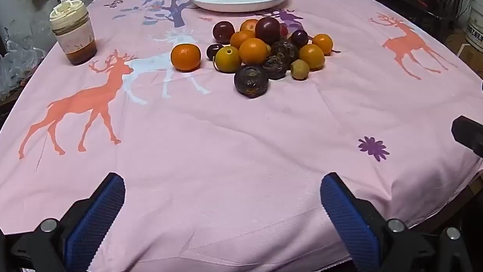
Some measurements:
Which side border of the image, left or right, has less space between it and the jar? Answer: Left
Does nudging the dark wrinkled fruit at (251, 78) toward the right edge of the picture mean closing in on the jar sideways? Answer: No
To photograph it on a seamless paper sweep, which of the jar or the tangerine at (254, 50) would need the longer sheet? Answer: The jar
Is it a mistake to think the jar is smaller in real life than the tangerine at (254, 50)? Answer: Yes
